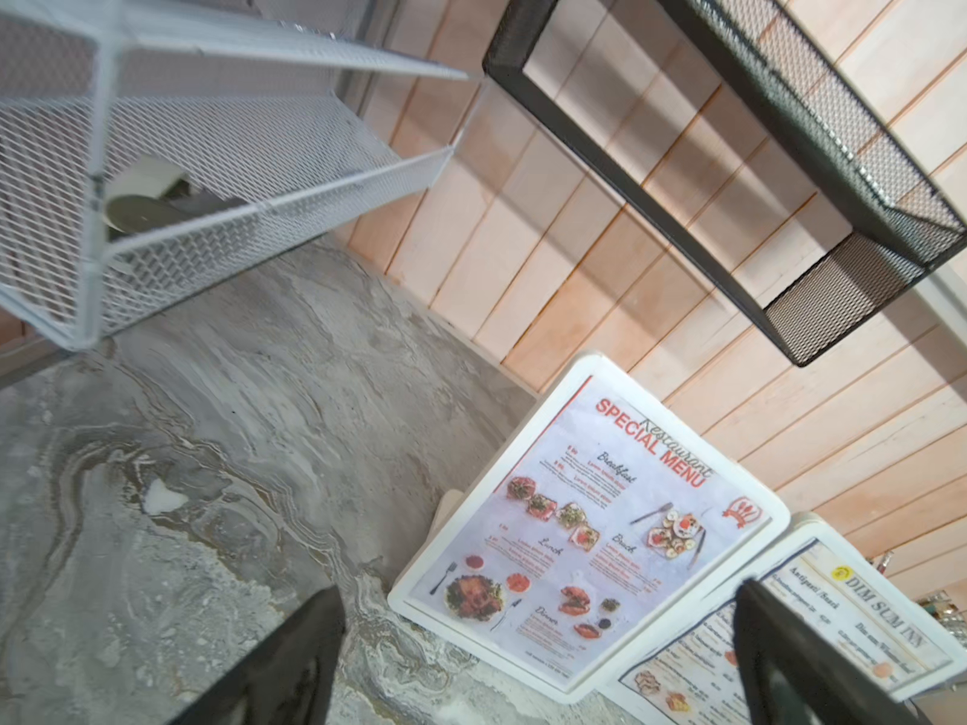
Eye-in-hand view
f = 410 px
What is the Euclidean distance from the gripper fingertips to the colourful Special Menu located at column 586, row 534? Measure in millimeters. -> approx. 172mm
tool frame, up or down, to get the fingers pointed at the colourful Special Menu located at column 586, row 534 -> down
